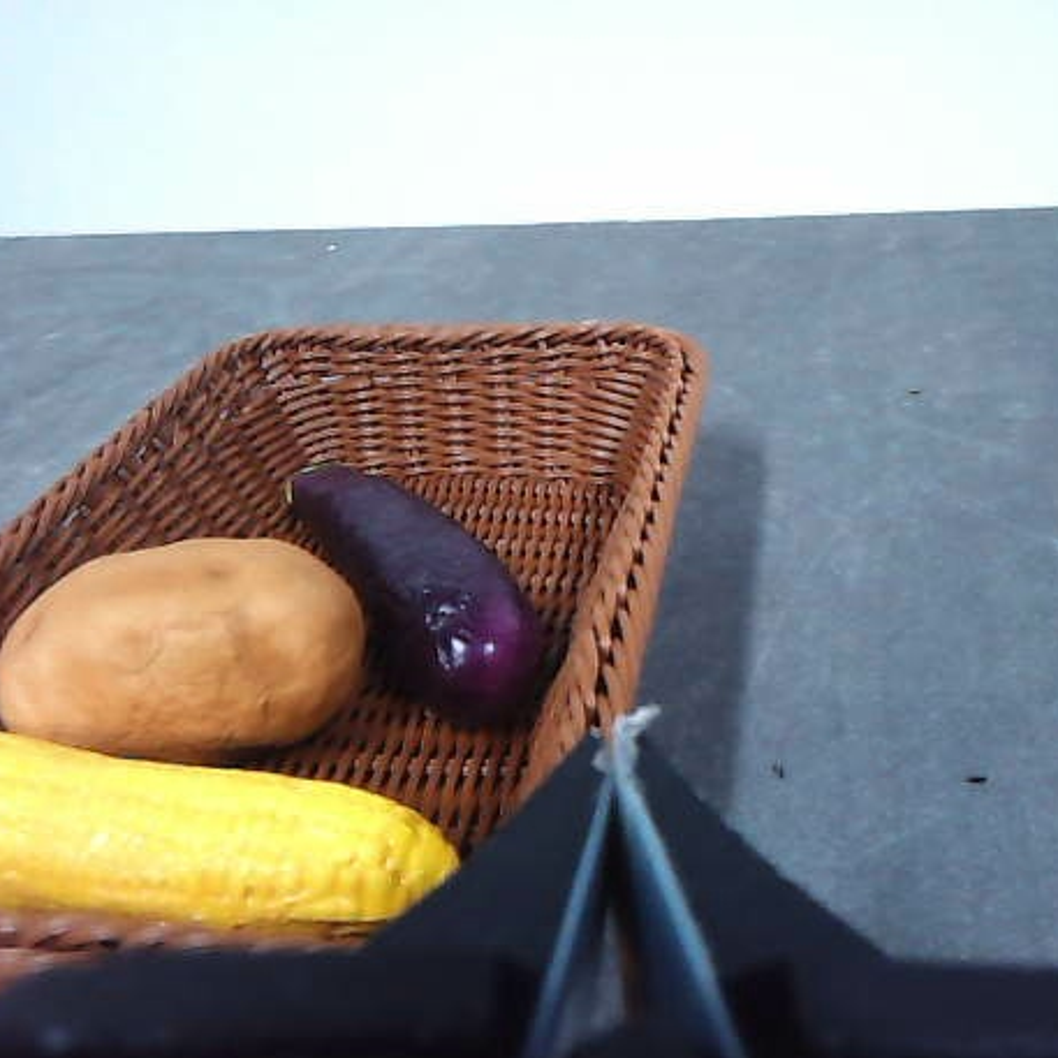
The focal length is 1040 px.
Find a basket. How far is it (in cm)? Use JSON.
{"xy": [633, 496], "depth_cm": 30.2}
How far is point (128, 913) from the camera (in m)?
0.21
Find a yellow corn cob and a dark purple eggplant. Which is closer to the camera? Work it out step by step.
Yellow corn cob: at (158, 836), depth ≈ 21.7 cm
Dark purple eggplant: at (427, 591), depth ≈ 28.0 cm
Comparison: 21.7 < 28.0
Closer to the camera: yellow corn cob
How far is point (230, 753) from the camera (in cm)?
26.3
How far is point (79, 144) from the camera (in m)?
0.75
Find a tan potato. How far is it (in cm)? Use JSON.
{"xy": [181, 651], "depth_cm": 24.9}
